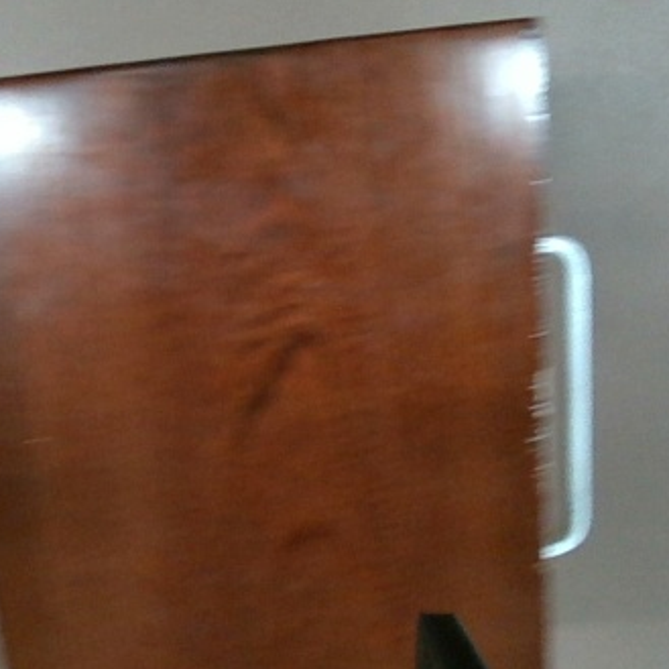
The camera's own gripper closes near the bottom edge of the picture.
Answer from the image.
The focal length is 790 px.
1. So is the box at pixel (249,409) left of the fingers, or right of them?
right
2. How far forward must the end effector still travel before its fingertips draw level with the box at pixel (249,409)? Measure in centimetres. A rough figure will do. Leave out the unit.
18
